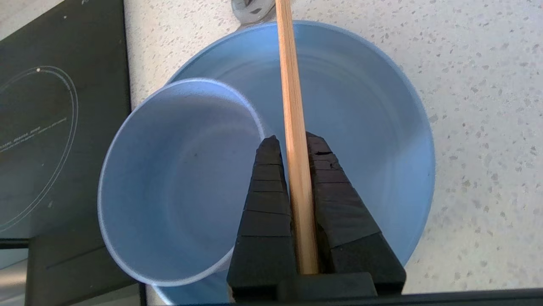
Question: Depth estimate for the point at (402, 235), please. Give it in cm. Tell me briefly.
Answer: Approximately 14.6 cm.

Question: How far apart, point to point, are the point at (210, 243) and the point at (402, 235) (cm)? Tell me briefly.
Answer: Just about 11.7 cm.

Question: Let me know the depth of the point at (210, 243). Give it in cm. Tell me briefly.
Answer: Looks like 18.3 cm.

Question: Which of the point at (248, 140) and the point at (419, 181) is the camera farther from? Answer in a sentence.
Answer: I'd go with the point at (248, 140).

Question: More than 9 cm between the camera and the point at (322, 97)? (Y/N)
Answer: Y

